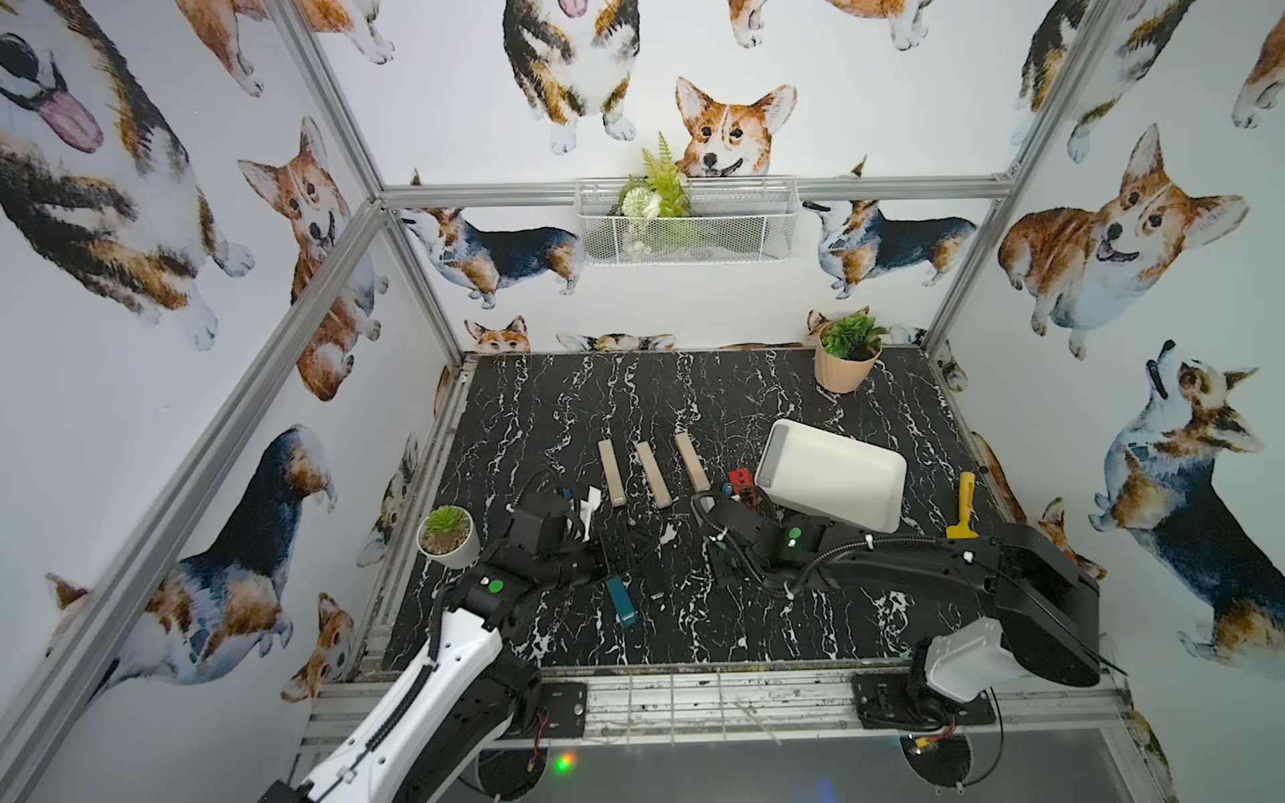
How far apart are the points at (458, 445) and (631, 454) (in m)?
0.372
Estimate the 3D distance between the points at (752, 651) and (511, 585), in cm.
44.4
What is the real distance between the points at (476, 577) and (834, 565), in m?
0.401
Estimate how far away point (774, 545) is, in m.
0.641
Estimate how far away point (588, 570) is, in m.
0.677
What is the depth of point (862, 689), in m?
0.772
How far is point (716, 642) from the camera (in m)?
0.815
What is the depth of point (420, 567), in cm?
90.3
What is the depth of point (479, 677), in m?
0.636
